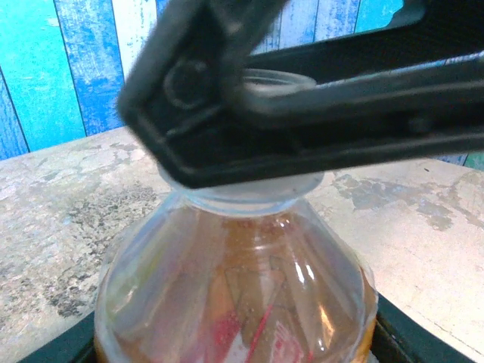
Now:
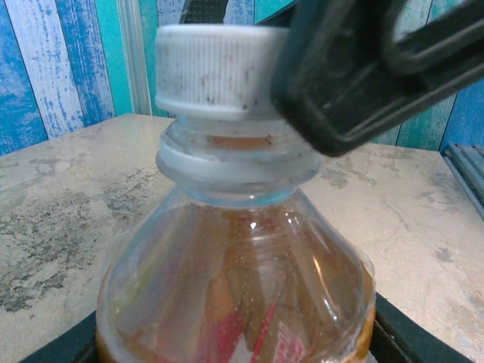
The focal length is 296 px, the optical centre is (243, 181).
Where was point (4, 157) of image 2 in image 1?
[90, 138]
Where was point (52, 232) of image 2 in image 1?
[115, 229]
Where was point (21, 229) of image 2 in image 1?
[89, 220]
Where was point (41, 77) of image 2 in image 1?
[132, 62]
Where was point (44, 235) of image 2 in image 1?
[107, 231]
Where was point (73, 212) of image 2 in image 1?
[139, 209]
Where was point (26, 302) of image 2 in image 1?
[77, 308]
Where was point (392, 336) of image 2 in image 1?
on the gripper
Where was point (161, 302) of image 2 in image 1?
moved
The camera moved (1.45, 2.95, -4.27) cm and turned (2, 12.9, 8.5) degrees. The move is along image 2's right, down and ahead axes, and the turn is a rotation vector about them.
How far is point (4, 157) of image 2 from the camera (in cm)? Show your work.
Match in image 1: (90, 138)
Lens distortion: small
With the camera's turn undone = (90, 138) rotated by (-2, -12.9, -8.5) degrees = (-12, 175)
Parallax in y = 175 - 157 = 18 px
Pixels from centre = 175 - 181 = -6 px
Depth = (focal length × move down - pixels from centre × move ahead) / parallax = (296 × 2.95 - (-6) × (-4.27)) / 18 = (873.2 - 25.62) / 18 = 847.58 / 18 = 47.1 cm
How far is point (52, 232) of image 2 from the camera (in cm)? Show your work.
Match in image 1: (115, 229)
Lens distortion: small
With the camera's turn undone = (115, 229) rotated by (-2, -12.9, -8.5) degrees = (36, 273)
Parallax in y = 273 - 232 = 41 px
Pixels from centre = 273 - 181 = 92 px
Depth = (focal length × move down - pixels from centre × move ahead) / parallax = (296 × 2.95 - 92 × (-4.27)) / 41 = (873.2 - (-392.84)) / 41 = 1266.04 / 41 = 30.9 cm
